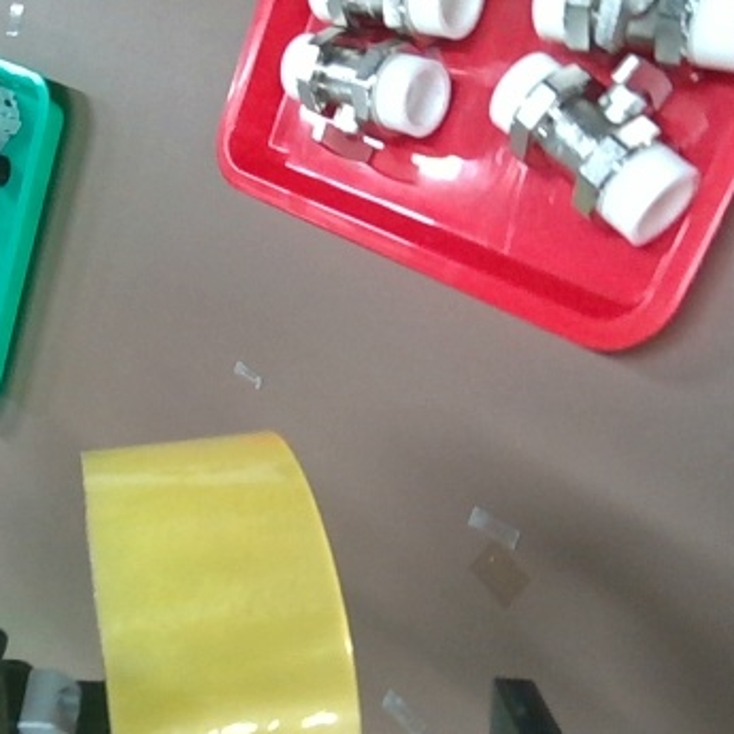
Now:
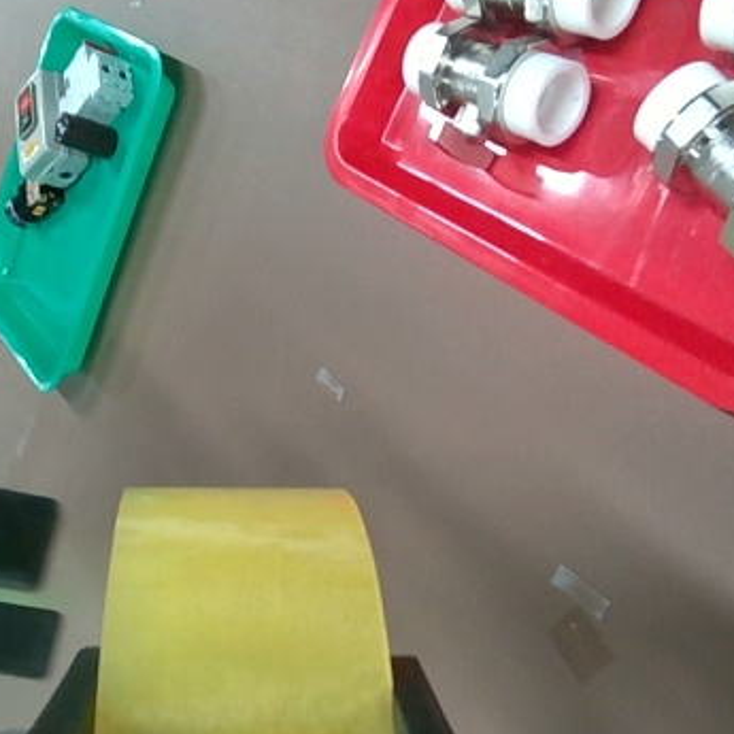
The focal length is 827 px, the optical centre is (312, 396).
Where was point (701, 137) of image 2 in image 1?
[546, 117]
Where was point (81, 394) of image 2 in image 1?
[2, 418]
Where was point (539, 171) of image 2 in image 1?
[414, 159]
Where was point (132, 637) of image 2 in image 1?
[118, 561]
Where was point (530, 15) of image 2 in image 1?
[390, 22]
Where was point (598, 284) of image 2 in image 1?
[477, 253]
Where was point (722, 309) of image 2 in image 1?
[582, 264]
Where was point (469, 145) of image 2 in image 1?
[349, 142]
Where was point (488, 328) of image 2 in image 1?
[385, 305]
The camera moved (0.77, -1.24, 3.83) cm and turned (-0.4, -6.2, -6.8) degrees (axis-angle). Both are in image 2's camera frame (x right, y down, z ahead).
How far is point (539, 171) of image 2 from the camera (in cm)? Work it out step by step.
Match in image 1: (414, 159)
Lens distortion: small
With the camera's turn undone = (414, 159) rotated by (0.4, 6.2, 6.8) degrees = (535, 167)
Disparity in x = 535 - 539 = -4 px, too small to triangulate
Estimated depth ~ 43.8 cm
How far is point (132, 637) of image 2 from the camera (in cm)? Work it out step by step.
Match in image 1: (118, 561)
Lens distortion: small
With the camera's turn undone = (118, 561) rotated by (0.4, 6.2, 6.8) degrees = (193, 533)
Disparity in y = 533 - 637 = -104 px
Pixels from centre = 533 - 396 = 137 px
Depth = (focal length * move down - pixels from centre * move ahead) / disparity = (827 * (-1.24) - 137 * 3.83) / (-104) = (-1025.48 - 524.71) / (-104) = -1550.19 / (-104) = 14.9 cm
